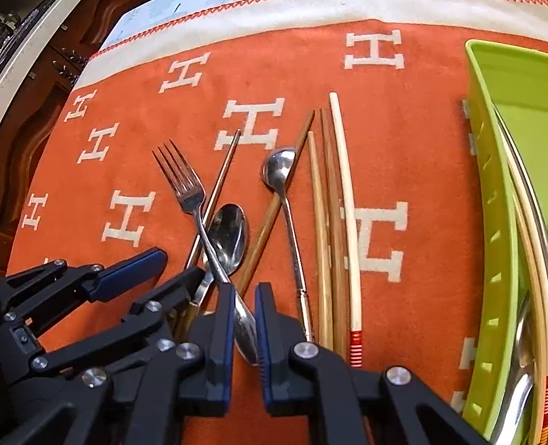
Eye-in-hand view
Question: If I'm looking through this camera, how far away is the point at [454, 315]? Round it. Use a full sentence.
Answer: In this image, the depth of the point at [454, 315] is roughly 0.13 meters.

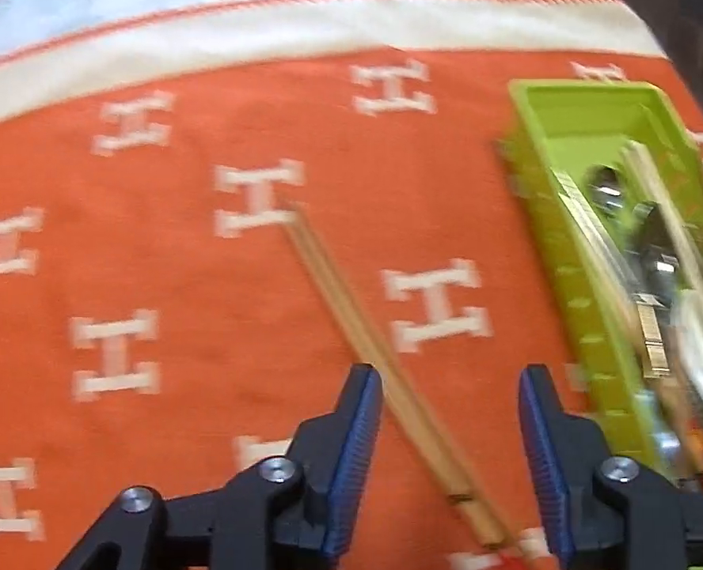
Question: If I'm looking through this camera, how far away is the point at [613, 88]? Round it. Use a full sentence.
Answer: In this image, the depth of the point at [613, 88] is roughly 0.26 meters.

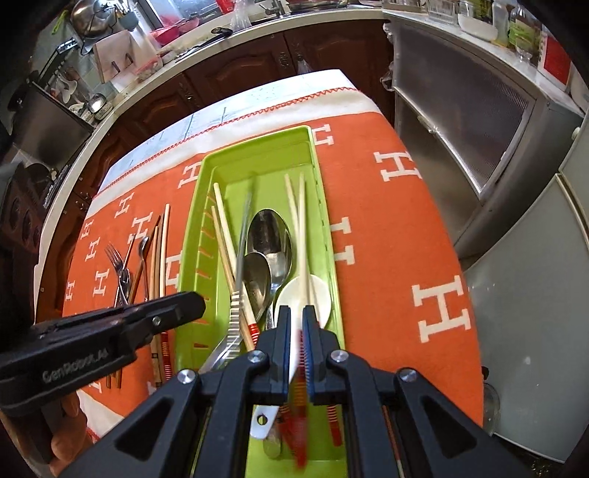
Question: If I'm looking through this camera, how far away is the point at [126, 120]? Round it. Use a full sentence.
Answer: In this image, the depth of the point at [126, 120] is roughly 0.61 meters.

